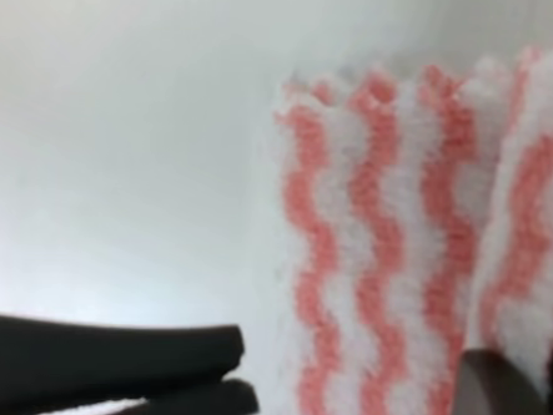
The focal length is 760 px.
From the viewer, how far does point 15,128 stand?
189 mm

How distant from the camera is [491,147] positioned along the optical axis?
0.468 ft

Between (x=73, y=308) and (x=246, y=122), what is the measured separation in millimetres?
69

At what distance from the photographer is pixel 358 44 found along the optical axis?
150 millimetres

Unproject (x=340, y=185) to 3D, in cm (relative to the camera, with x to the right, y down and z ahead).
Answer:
(1.3, -0.4, 15.3)

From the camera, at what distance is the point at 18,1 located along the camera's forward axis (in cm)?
18.2

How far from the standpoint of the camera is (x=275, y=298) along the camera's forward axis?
0.541ft

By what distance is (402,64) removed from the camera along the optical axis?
14.7cm

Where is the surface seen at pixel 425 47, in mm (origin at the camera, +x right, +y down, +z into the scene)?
(27, -29, 145)

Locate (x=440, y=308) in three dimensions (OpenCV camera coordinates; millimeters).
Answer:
(31, 19, 147)

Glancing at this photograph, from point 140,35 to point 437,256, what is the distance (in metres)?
0.080

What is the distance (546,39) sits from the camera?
137 mm

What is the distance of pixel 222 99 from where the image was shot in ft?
0.536

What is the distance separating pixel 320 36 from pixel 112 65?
1.98 inches

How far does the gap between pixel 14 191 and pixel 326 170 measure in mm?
86

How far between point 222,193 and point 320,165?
2.4 centimetres

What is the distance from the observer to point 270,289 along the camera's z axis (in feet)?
0.541

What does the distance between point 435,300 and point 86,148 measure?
3.48 inches
